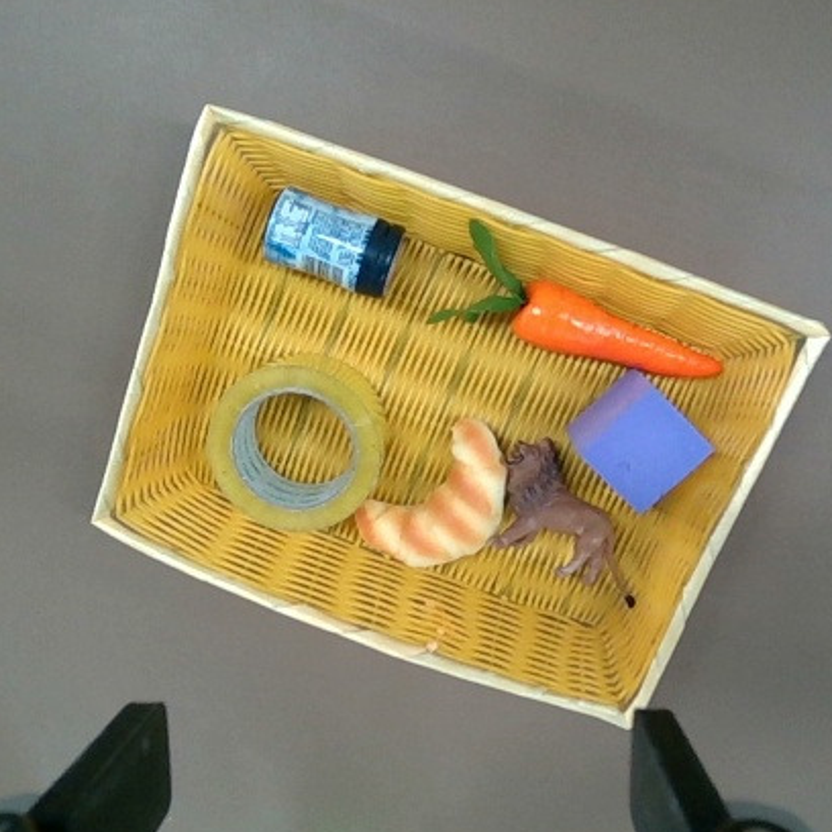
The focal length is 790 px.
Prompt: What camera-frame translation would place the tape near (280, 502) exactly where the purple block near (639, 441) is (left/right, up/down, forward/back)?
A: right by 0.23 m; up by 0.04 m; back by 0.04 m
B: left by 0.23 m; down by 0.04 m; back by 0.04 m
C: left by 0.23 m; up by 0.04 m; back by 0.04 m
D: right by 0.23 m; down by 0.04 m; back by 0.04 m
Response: A

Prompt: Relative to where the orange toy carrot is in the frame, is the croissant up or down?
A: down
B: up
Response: A

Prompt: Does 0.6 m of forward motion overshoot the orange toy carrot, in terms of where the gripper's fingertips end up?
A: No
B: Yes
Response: B

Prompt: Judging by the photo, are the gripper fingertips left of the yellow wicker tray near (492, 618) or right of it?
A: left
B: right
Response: A

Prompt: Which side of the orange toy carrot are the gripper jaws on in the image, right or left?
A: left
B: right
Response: A

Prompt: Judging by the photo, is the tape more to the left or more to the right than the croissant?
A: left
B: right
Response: A

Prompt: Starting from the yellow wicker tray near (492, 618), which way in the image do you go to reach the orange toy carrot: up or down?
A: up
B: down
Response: A

